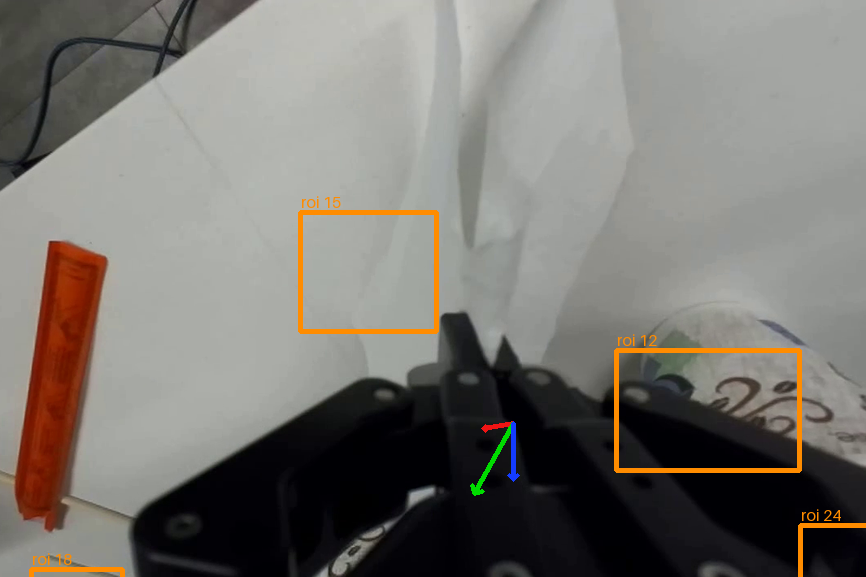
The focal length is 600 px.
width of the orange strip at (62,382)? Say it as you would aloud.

Three centimetres

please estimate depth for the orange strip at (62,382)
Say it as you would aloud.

Thirty-four centimetres

